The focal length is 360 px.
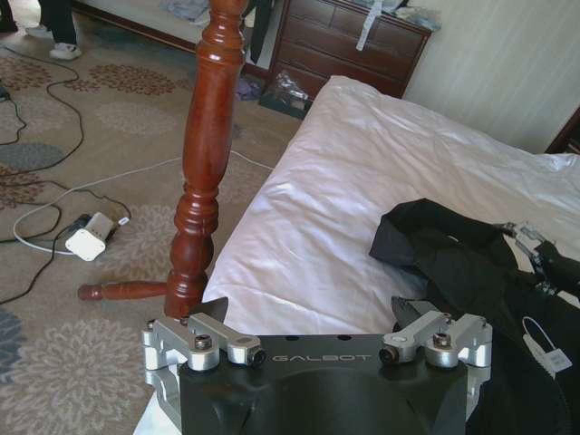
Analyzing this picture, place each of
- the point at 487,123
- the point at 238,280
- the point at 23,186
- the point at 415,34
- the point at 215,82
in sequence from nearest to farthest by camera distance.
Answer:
the point at 238,280 → the point at 215,82 → the point at 23,186 → the point at 415,34 → the point at 487,123

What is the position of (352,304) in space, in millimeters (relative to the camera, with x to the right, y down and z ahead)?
(87, 119, 515)

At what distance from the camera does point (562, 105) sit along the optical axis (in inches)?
129.16

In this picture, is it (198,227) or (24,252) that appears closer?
(198,227)

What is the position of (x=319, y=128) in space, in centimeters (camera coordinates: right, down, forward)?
(8.4, -28.2, 107.2)

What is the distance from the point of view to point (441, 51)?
323.2 cm

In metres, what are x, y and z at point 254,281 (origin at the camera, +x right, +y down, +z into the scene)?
(-0.052, 0.082, 0.499)

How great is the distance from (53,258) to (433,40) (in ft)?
11.11

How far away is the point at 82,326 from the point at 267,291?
0.82 metres

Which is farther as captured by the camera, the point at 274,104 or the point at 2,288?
the point at 274,104

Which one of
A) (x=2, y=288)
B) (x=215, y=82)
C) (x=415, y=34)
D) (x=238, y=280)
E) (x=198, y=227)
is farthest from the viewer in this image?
(x=415, y=34)

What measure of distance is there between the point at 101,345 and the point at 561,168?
1.98 metres

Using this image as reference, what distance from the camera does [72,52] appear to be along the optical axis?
260.0 cm

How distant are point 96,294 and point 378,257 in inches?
34.66

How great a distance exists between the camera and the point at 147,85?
8.600ft

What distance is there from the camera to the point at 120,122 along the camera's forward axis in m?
2.06

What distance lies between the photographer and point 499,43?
122.74 inches

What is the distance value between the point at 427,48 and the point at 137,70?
8.285ft

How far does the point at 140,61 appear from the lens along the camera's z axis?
2.99m

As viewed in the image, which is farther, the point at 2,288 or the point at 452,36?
the point at 452,36

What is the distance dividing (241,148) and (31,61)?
5.094 ft

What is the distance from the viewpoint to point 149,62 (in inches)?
119.52

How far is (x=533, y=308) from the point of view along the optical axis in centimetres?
56.7
